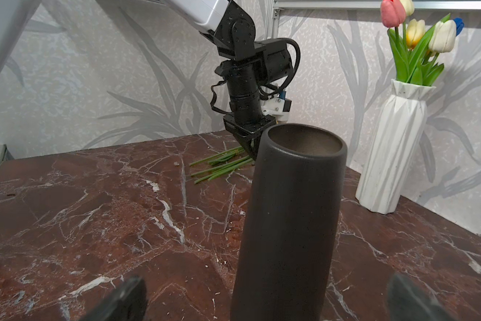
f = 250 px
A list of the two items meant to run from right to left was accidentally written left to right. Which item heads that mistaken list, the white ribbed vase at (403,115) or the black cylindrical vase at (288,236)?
The black cylindrical vase
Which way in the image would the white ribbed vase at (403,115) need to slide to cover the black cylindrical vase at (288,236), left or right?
Left
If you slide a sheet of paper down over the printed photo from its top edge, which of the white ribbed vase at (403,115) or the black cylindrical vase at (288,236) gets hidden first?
The white ribbed vase
